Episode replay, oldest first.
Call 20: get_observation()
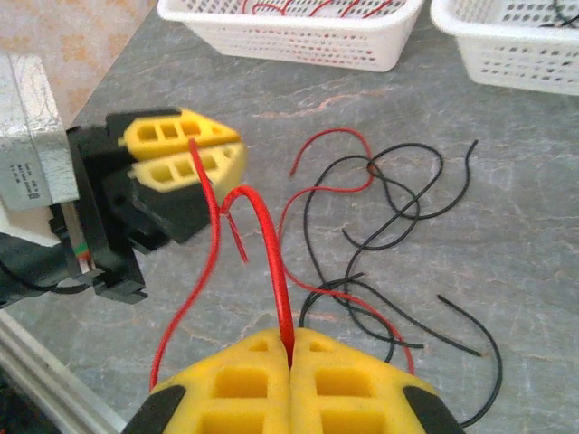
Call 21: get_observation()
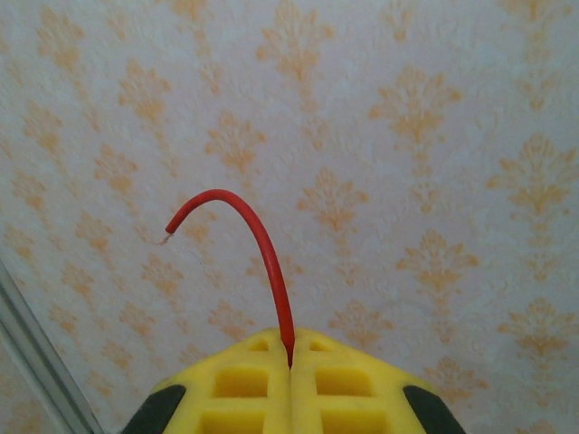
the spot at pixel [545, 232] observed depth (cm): 24.0
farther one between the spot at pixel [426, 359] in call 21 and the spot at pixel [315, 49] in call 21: spot at pixel [426, 359] in call 21
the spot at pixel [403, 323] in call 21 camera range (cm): 30.8
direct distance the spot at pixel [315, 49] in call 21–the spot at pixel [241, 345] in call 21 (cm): 21.9
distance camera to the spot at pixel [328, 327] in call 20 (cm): 33.6
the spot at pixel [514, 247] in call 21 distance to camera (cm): 25.1
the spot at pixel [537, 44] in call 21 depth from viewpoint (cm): 20.1
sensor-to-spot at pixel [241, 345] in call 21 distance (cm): 8.0
